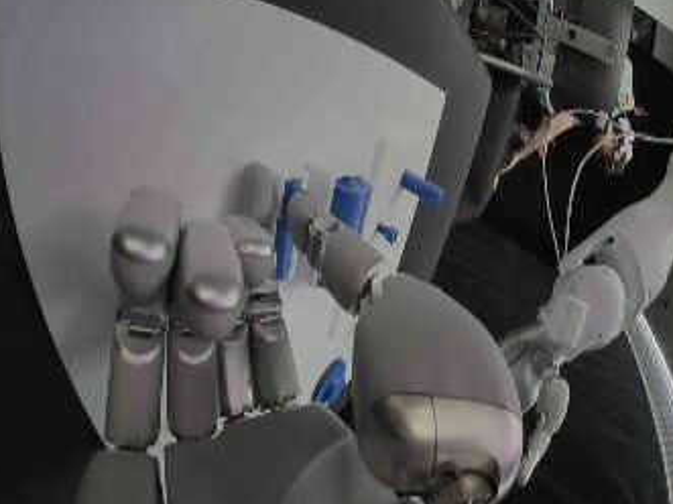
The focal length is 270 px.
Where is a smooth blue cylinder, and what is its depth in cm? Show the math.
Position in the image: (350, 194)
Endpoints: (331, 198), (367, 206)
Span in pixels = √((367 − 331)² + (206 − 198)²) = 37 px
Actual span ≈ 2.2 cm
Depth = focal length × actual span / span in pixels = 270 × 2.2 / 37 = 16.1 cm
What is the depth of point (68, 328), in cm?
8.4
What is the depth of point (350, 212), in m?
0.15
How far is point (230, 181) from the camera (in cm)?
11.8
